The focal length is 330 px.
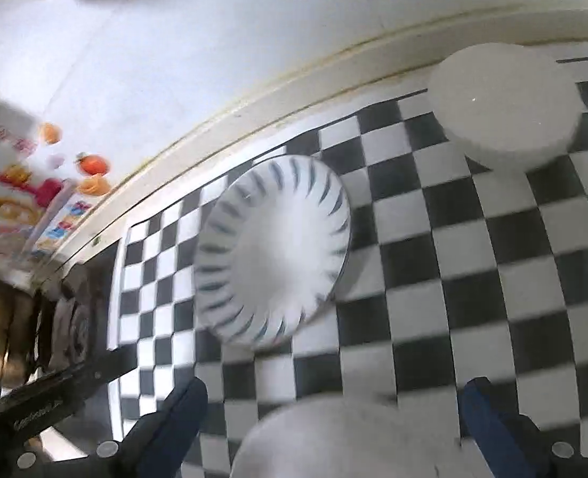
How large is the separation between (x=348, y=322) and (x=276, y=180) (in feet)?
0.550

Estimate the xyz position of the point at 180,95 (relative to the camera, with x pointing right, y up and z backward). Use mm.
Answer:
(-151, 190, -379)

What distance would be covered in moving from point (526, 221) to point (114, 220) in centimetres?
68.4

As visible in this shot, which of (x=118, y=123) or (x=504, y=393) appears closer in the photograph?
(x=504, y=393)

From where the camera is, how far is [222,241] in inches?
14.39

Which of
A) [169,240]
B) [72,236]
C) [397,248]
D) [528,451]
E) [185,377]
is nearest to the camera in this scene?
[528,451]

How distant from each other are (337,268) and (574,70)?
326 mm

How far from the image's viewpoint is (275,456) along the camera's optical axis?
0.759 feet

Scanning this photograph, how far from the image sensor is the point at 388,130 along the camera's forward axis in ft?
0.998

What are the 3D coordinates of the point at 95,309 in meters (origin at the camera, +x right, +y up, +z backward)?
(-0.353, -0.108, -0.488)

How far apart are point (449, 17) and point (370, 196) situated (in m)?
0.221

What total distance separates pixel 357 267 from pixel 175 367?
0.262 meters

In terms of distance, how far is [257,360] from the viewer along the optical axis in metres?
0.304

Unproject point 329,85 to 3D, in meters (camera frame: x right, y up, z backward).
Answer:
(0.036, 0.181, -0.352)

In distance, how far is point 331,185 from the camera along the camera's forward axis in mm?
299

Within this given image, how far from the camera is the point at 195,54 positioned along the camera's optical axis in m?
0.322

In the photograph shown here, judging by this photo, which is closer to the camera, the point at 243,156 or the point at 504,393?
the point at 504,393

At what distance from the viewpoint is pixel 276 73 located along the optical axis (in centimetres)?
35.7

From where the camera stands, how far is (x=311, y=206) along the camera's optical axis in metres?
0.314

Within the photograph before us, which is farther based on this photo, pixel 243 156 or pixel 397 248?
pixel 243 156

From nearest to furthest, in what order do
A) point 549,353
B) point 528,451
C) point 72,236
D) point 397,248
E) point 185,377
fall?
1. point 528,451
2. point 549,353
3. point 397,248
4. point 185,377
5. point 72,236

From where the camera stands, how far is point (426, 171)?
0.268 meters

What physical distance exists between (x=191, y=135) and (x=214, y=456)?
0.414m
